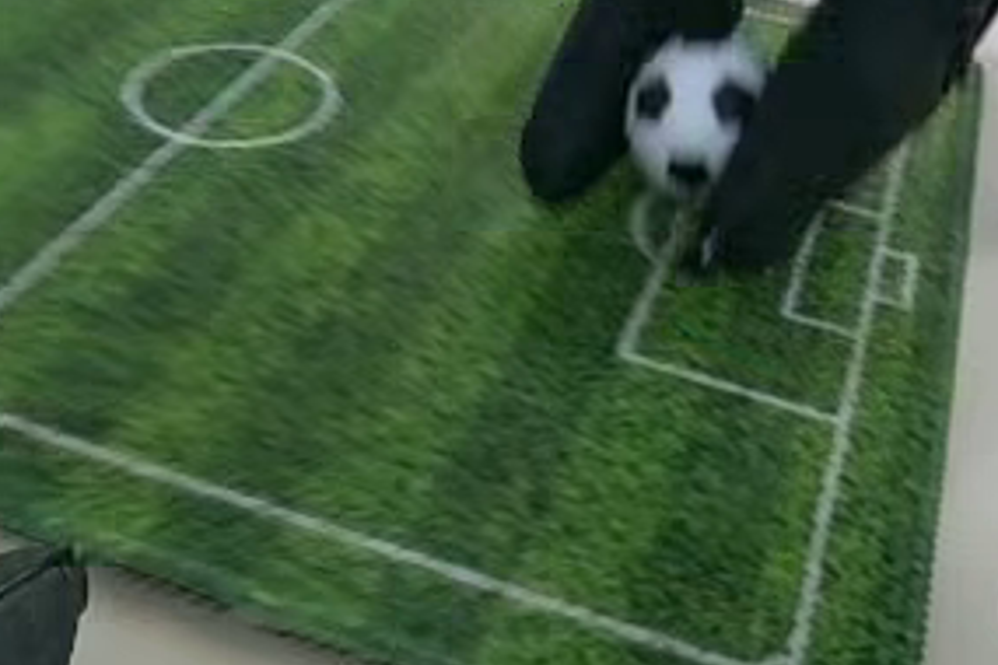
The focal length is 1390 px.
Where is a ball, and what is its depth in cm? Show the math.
Location: (688, 110)
Endpoints: (648, 186), (721, 39)
Size in pixels = √((721 − 648)² + (186 − 39)²) = 164 px
Actual size ≈ 2.4 cm
Distance = focal length × actual size / size in pixels = 1390 × 2.4 / 164 = 20.3 cm
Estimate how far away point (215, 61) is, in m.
0.24
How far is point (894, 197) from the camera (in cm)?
23.0
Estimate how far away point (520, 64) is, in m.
0.25
